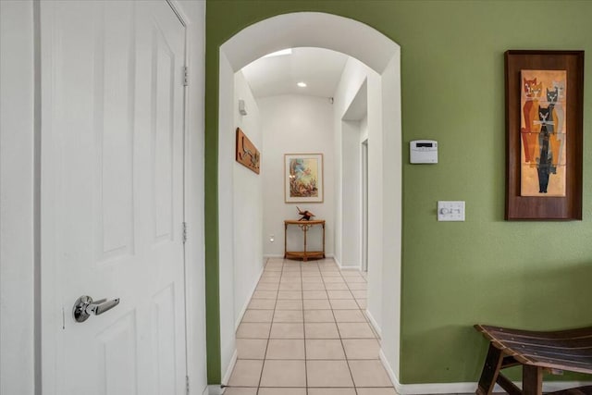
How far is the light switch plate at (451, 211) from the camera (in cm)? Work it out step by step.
Endpoints: (437, 211), (465, 211)
Real span ~ 18.1 cm
Span in pixels = 465 - 437 = 28 px
Focal length ~ 270 px
Depth = focal length * real span / span in pixels = 270 * 18.1 / 28 = 174.5 cm
